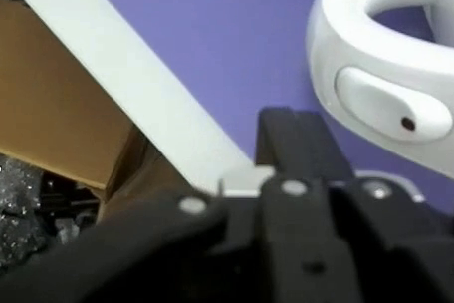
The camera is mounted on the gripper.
the white switch z distance from camera (cm): 21.7
the white switch width estimate (cm): 1.6
est. length of the white switch (cm): 3.6
